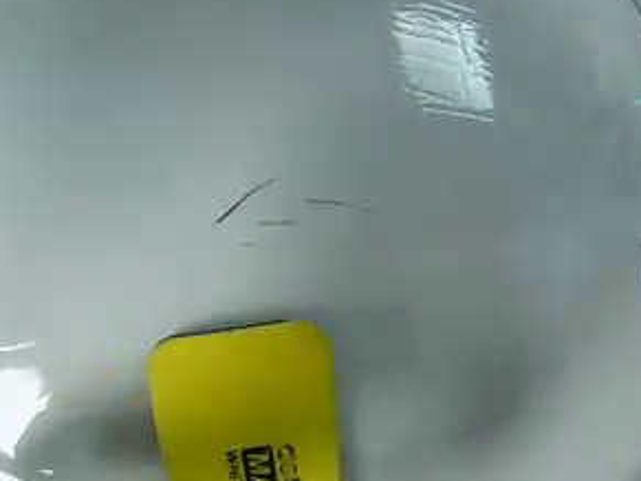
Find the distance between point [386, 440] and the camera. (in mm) 150 mm.
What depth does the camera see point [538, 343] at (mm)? 175 mm.
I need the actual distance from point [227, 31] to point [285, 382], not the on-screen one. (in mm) 124 mm.
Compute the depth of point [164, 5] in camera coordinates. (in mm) 154 mm.
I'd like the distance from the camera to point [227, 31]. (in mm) 158 mm.
